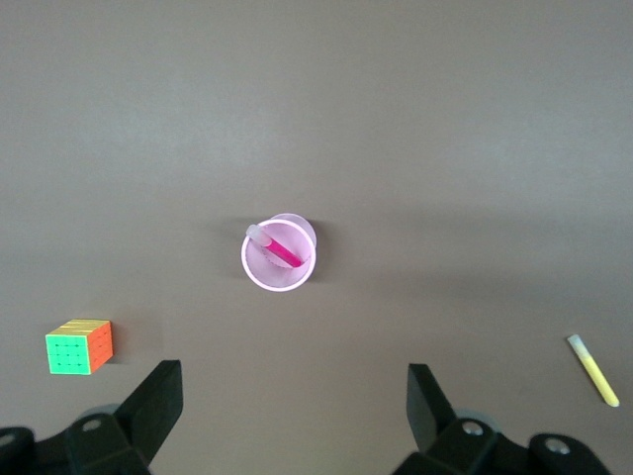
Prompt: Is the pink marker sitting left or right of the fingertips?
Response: Left.

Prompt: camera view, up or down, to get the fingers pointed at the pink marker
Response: Up.

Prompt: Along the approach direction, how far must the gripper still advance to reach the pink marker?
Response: Approx. 28.8cm.

